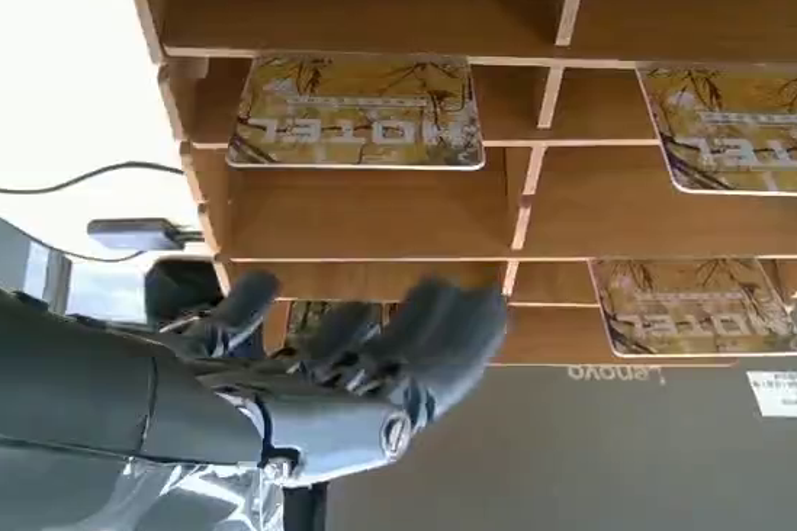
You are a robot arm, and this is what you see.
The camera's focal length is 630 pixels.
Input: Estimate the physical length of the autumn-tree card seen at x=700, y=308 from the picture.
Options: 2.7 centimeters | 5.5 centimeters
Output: 5.5 centimeters
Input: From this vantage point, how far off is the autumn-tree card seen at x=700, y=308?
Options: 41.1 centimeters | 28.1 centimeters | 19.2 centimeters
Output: 19.2 centimeters
